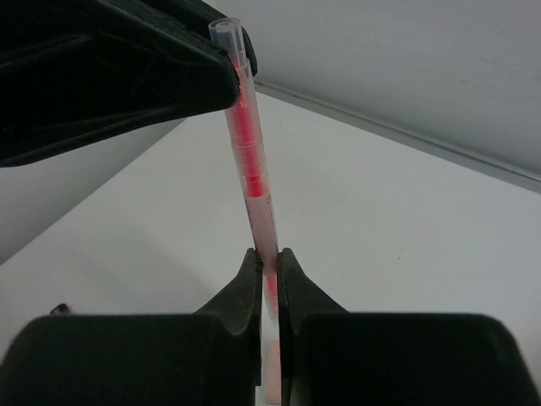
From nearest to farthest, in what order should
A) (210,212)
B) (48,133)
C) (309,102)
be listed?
(48,133)
(210,212)
(309,102)

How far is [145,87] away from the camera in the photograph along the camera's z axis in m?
0.09

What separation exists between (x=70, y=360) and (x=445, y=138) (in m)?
0.66

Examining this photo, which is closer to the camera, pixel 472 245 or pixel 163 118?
pixel 163 118

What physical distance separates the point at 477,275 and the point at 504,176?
187 millimetres

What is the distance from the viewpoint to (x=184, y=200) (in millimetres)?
587

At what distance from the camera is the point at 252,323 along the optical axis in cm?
7.2

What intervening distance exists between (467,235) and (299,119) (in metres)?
0.36

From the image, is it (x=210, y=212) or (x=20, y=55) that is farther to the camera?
(x=210, y=212)

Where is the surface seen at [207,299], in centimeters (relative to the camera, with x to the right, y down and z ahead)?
(-8.6, 13.3, 46.4)

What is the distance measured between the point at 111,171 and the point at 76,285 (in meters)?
0.32

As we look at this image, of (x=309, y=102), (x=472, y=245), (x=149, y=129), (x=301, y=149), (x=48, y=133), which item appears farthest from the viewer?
(x=149, y=129)

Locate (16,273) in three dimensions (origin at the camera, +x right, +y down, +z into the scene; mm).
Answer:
(-424, 117, 562)

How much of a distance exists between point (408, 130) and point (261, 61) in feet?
1.26

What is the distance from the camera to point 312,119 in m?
0.66

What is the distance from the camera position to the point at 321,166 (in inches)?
22.60

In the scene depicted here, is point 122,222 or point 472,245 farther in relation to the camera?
point 122,222

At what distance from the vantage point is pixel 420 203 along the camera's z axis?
19.40 inches

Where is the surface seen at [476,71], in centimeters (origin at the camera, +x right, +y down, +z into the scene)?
(30.1, -19.2, 48.5)

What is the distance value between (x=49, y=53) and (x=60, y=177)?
0.72m

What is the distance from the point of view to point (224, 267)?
491mm

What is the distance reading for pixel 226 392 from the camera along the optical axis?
5.0 cm

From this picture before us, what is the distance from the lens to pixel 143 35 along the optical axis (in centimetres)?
7.7
